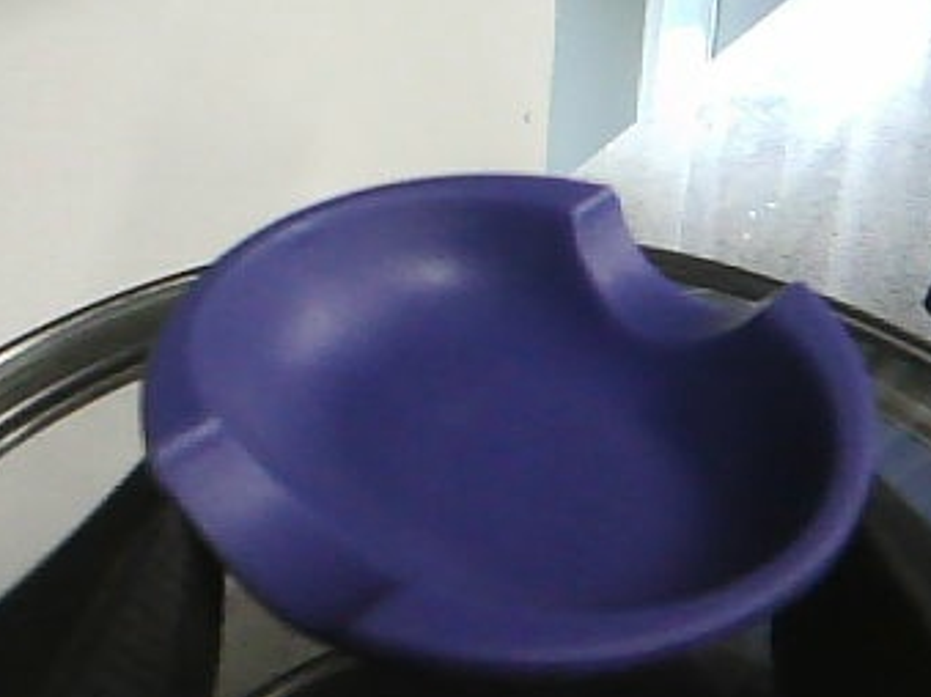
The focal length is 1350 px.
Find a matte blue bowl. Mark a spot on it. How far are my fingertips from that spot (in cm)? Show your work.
Where the fingertips would meet: pixel (508, 541), depth ≈ 11.6 cm
Matte blue bowl: pixel (470, 445), depth ≈ 12.6 cm
Forward = object depth - fingertip depth = 12.6 - 11.6 = 1.0 cm
Right of the fingertips ≈ -0.3 cm
Down from the fingertips ≈ -0.6 cm
Total distance = sqrt(forward^2 + right^2 + down^2) = sqrt(1.0^2 + (-0.3)^2 + (-0.6)^2) = 1.2 cm
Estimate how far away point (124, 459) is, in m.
0.18
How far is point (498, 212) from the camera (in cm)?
14.4
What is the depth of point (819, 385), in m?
0.12
